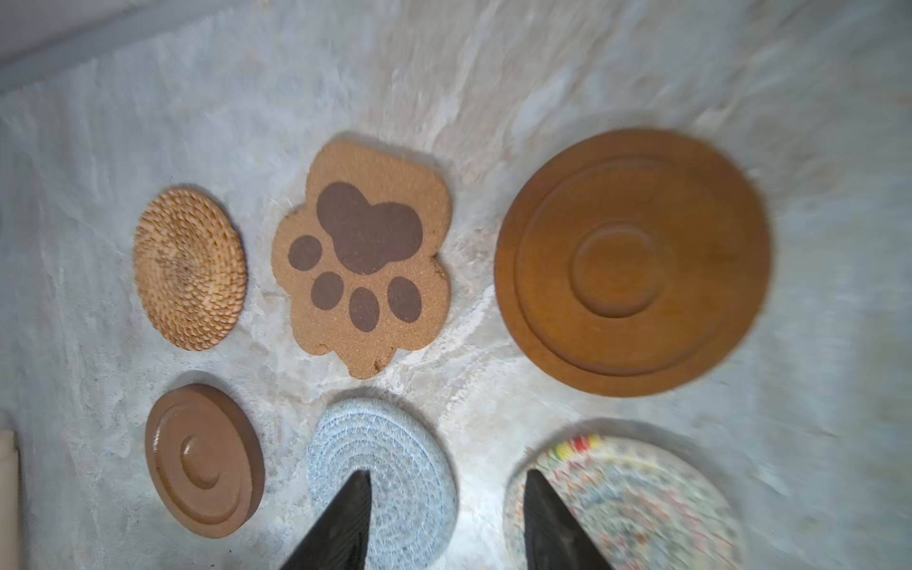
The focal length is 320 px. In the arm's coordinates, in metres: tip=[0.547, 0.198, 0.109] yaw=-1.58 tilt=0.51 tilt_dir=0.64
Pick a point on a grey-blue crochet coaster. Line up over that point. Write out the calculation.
Grey-blue crochet coaster: pixel (368, 436)
Where the gripper would land: (486, 394)
Error right in the image ≈ -0.072 m
Error up in the image ≈ -0.030 m
Image right, in the arm's axes = (cos(yaw), sin(yaw)) = (cos(-1.58), sin(-1.58)) = (-0.009, -1.000)
Image up, in the arm's axes = (-sin(yaw), cos(yaw)) = (1.000, -0.009)
Move = error right · image right + error up · image up = -0.072 · (-0.009, -1.000) + (-0.030) · (1.000, -0.009) = (-0.029, 0.072) m
Target = tip + move = (0.547, 0.198) + (-0.029, 0.072) = (0.518, 0.270) m
Length of the move = √((-0.029)² + 0.072²) = 0.078 m
Lined up to begin with (within 0.02 m)? 0.078 ≥ 0.02, so no
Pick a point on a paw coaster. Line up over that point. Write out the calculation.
Paw coaster: pixel (359, 271)
Where the gripper would land: (486, 394)
Error right in the image ≈ -0.072 m
Error up in the image ≈ 0.063 m
Image right, in the arm's axes = (cos(yaw), sin(yaw)) = (cos(-1.58), sin(-1.58)) = (-0.009, -1.000)
Image up, in the arm's axes = (-sin(yaw), cos(yaw)) = (1.000, -0.009)
Move = error right · image right + error up · image up = -0.072 · (-0.009, -1.000) + 0.063 · (1.000, -0.009) = (0.064, 0.071) m
Target = tip + move = (0.547, 0.198) + (0.064, 0.071) = (0.611, 0.269) m
Length of the move = √(0.064² + 0.071²) = 0.096 m
Lined up to begin with (within 0.02 m)? 0.096 ≥ 0.02, so no
